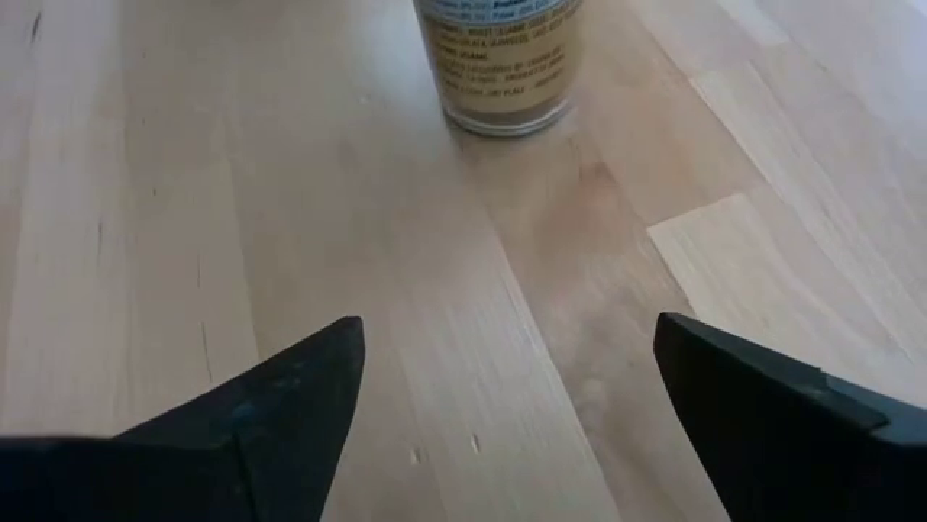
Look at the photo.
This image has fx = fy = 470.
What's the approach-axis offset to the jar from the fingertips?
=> roughly 75 millimeters
